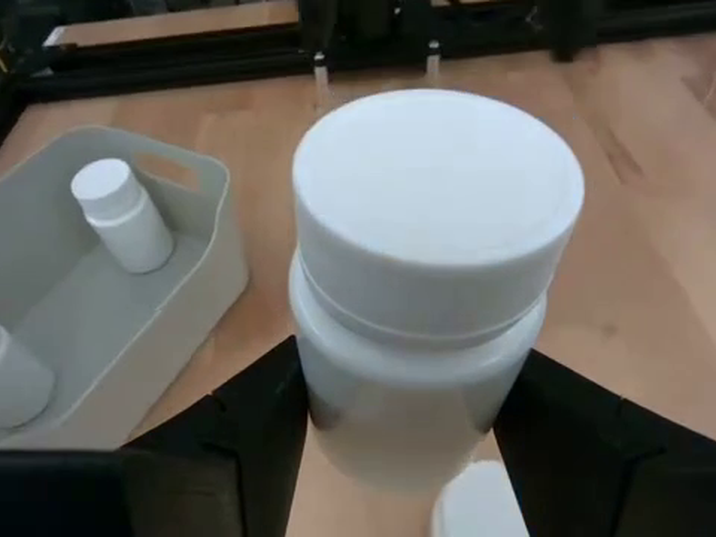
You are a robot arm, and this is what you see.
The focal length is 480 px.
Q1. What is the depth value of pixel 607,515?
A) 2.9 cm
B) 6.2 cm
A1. B

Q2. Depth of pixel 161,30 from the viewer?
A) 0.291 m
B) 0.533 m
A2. B

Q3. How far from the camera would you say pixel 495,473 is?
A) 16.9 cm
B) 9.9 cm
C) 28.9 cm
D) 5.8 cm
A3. A

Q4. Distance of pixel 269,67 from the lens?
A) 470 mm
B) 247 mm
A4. A

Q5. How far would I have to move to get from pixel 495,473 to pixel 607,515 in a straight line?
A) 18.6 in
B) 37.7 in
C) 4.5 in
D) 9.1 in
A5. C

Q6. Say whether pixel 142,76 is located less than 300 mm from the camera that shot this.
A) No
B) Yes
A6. A

